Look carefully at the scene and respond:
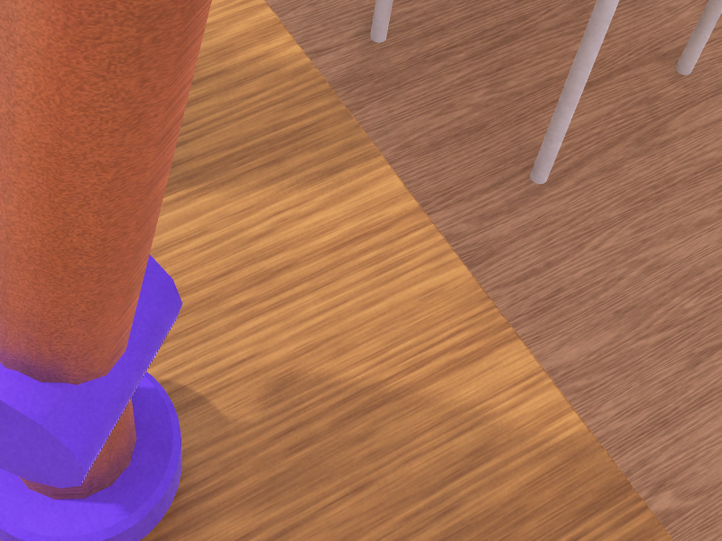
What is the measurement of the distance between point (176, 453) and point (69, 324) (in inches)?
7.73

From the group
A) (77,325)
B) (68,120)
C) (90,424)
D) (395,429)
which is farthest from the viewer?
(395,429)

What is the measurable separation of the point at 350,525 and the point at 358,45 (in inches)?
57.77

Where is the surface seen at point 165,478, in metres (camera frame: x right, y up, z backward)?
(-0.100, -0.106, -0.601)

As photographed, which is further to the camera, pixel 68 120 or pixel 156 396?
pixel 156 396

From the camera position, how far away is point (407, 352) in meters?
0.694

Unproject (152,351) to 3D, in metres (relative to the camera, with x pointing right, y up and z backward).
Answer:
(-0.093, -0.036, -0.523)

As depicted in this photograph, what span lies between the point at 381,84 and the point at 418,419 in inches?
53.25

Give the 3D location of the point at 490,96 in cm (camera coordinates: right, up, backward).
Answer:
(21.7, 29.1, -197.6)

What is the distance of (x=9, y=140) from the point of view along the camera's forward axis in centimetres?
33.2

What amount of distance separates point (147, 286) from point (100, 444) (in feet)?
0.232

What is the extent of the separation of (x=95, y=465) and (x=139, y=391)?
66mm

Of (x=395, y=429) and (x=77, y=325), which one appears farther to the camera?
(x=395, y=429)

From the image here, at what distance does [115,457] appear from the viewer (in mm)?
577

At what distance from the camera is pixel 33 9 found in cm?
28.1

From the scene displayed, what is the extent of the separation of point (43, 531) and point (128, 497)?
44 millimetres

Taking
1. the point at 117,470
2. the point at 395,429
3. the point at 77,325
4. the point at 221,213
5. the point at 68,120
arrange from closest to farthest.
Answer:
the point at 68,120
the point at 77,325
the point at 117,470
the point at 395,429
the point at 221,213

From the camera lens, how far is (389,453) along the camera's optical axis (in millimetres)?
658

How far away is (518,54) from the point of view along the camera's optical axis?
203.4cm

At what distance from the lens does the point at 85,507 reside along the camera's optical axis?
1.925 ft

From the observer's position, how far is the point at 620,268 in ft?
5.961

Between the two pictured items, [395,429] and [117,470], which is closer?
[117,470]

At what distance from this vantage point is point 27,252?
38.4 cm
